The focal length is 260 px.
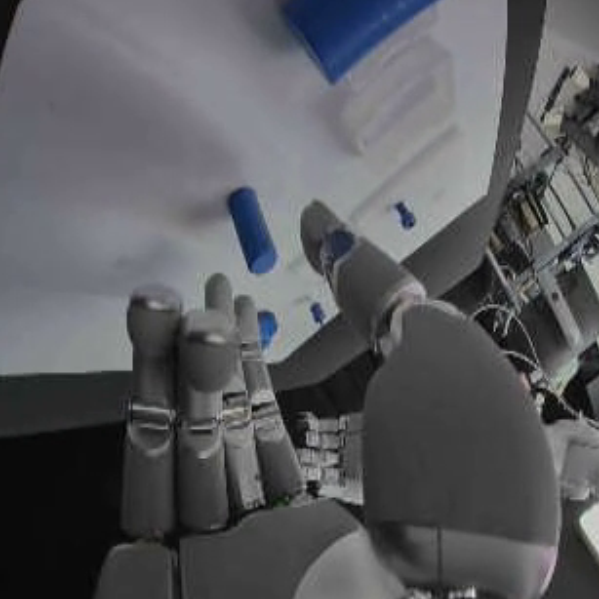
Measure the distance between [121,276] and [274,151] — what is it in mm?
113

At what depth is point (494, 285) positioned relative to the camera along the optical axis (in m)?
1.132

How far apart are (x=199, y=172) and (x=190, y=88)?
38mm

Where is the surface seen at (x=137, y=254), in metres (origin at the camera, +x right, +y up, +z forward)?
(-0.099, 0.025, 0.145)

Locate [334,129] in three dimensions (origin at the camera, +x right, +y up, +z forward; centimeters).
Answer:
(2.0, 8.2, 14.7)

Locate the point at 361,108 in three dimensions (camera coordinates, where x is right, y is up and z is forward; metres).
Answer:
(0.036, 0.093, 0.142)

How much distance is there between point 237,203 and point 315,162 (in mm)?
57

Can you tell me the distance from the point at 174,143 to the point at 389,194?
170 mm

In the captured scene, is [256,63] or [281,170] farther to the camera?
[281,170]

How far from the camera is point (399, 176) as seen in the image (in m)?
0.201

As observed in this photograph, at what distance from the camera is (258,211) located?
13.9 centimetres

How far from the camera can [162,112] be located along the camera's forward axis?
98mm

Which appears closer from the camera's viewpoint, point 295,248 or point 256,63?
point 256,63

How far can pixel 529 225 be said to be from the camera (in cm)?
108.6

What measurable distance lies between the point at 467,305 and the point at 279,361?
122.6cm

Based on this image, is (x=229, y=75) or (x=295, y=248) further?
(x=295, y=248)

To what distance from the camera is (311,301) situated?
327 mm

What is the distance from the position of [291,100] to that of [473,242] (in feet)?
1.509

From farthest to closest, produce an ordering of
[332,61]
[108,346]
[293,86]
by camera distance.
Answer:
[108,346] > [293,86] > [332,61]

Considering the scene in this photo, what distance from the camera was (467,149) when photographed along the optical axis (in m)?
0.205

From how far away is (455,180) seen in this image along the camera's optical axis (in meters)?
0.239

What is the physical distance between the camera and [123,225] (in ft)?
0.406

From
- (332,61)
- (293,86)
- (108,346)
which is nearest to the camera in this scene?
(332,61)
